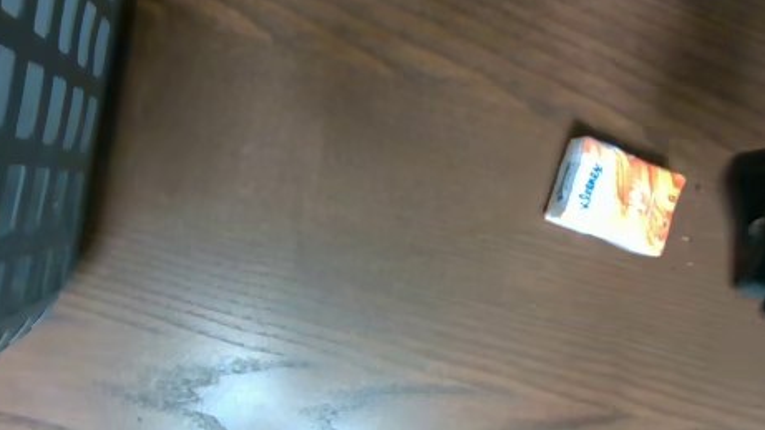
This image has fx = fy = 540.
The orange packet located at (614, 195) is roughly 7.2 cm across.
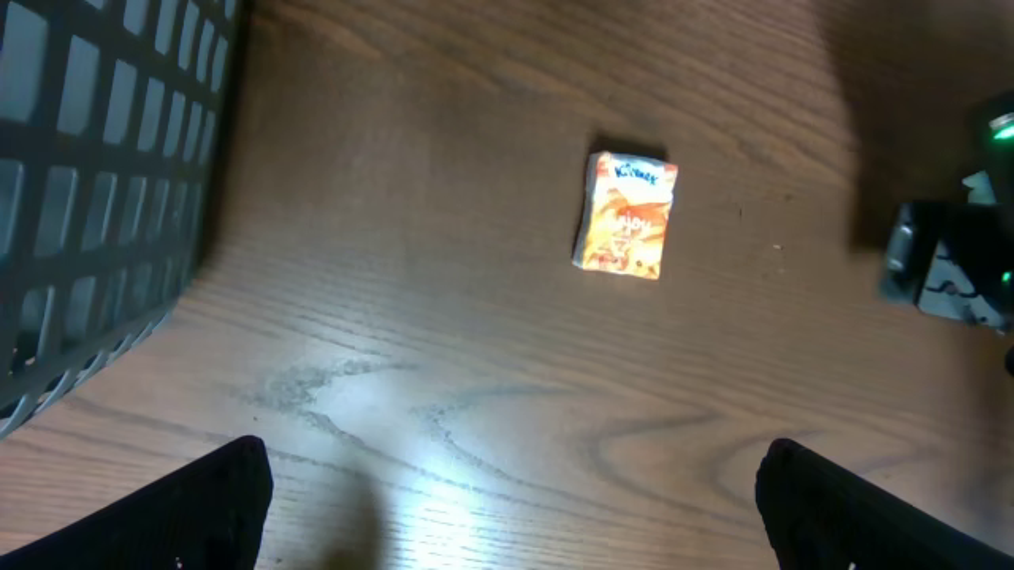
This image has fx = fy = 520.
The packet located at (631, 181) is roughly 5.2 cm across.
